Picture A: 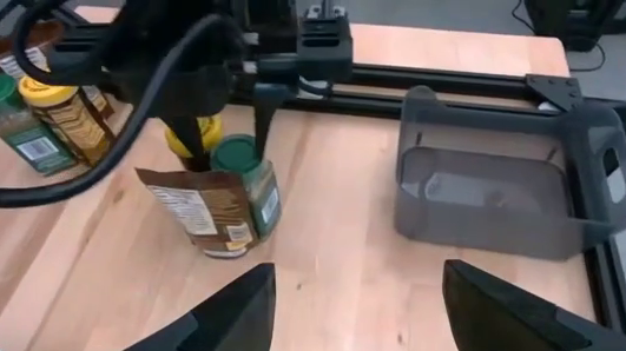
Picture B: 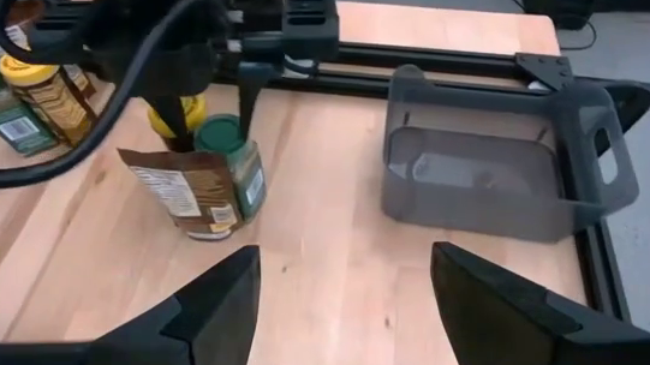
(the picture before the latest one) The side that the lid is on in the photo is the left.
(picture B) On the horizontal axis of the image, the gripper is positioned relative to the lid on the right.
